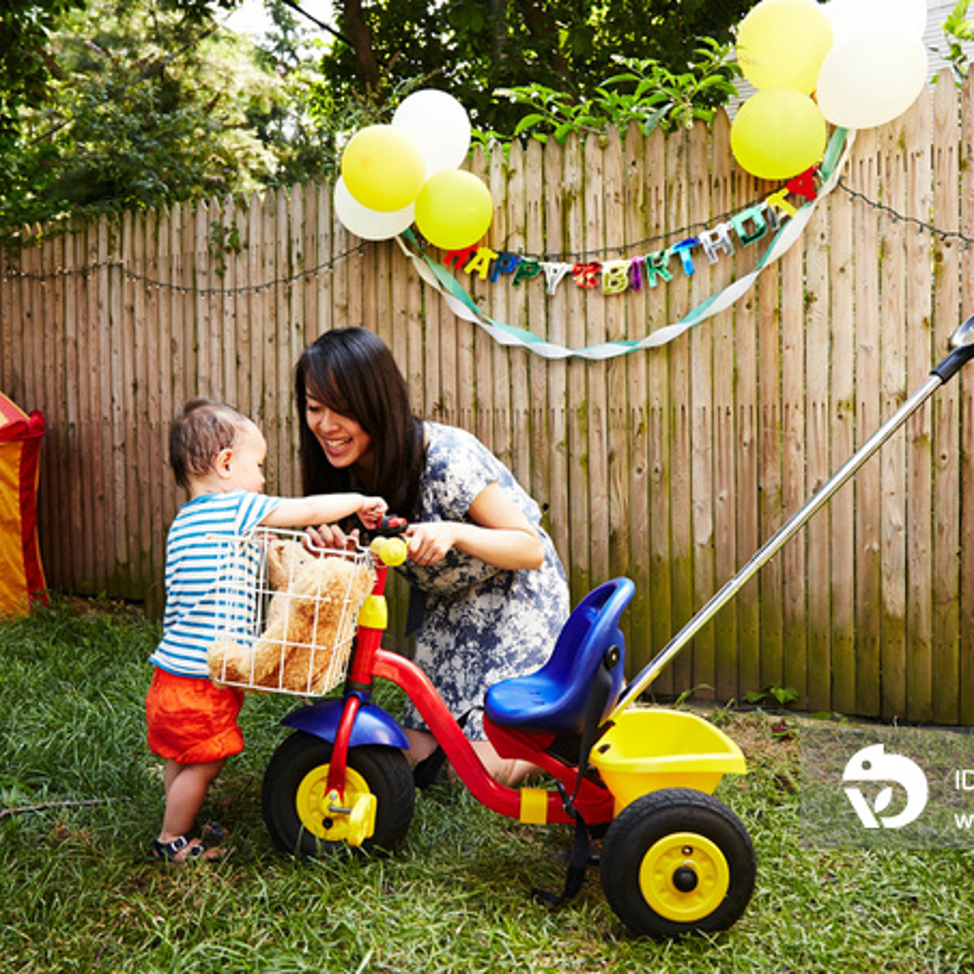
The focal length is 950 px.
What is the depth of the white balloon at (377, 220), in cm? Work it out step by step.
Edges: (333, 191), (413, 222)
Physical span: about 35.9 cm
Apparent span = sqrt((413 - 333)^2 + (222 - 191)^2) = 86 px
Distance from the camera = focal length * physical span / apparent span = 950 * 35.9 / 86 = 396.6 cm
